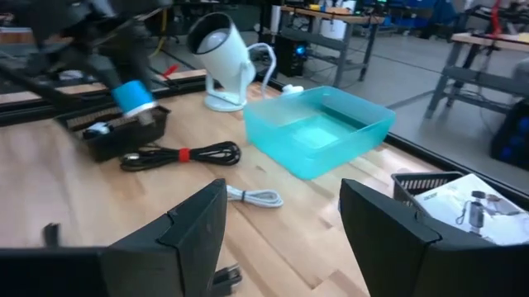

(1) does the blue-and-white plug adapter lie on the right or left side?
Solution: left
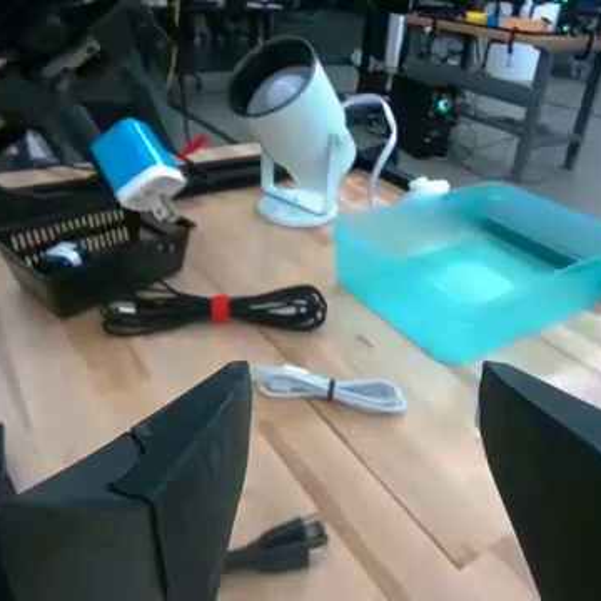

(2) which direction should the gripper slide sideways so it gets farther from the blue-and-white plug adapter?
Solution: right
